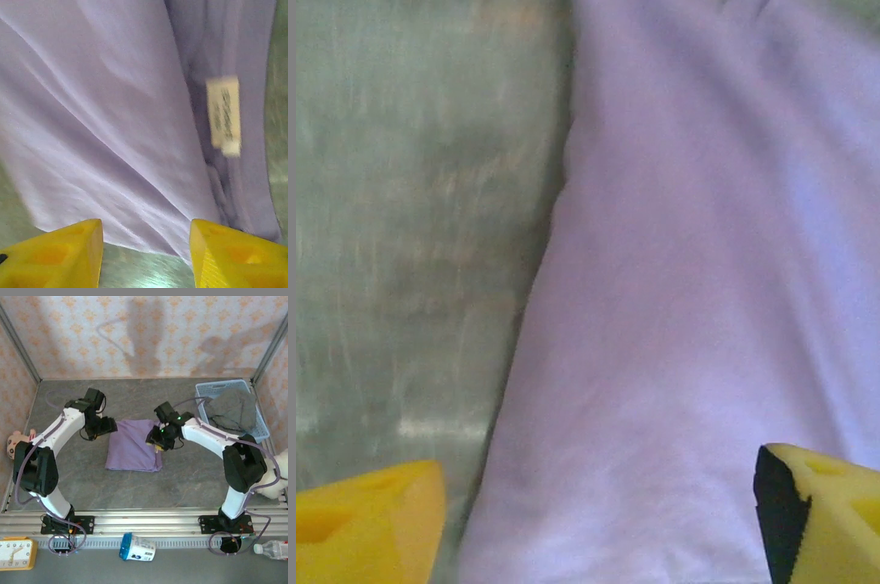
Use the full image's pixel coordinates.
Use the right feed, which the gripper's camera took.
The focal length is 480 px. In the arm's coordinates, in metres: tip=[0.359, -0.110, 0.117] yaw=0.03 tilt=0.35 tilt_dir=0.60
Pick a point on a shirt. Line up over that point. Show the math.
Shirt: pixel (732, 304)
Spot straight below the gripper: (521, 315)
Error right in the image ≈ 0.086 m
Error up in the image ≈ 0.000 m
Image right, in the arm's axes = (cos(yaw), sin(yaw)) = (cos(0.03), sin(0.03)) = (1.000, 0.030)
Image up, in the arm's axes = (-sin(yaw), cos(yaw)) = (-0.030, 1.000)
Move = error right × image right + error up × image up = 0.086 × (1.000, 0.030) + 0.000 × (-0.030, 1.000) = (0.086, 0.003) m
New position = tip + move = (0.359, -0.110) + (0.086, 0.003) = (0.445, -0.107) m
Length of the move = √(0.086² + 0.003²) = 0.086 m
Lined up before moving (within 0.02 m)? 0.086 ≥ 0.02, so no
